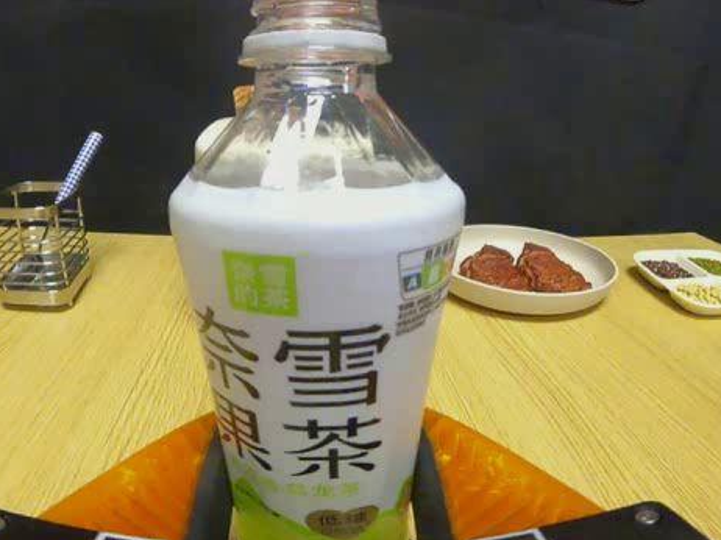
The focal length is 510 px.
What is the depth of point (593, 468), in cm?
19.7
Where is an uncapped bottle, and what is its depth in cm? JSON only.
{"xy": [319, 311], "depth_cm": 8.0}
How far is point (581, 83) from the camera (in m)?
0.591
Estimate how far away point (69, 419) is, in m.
0.233
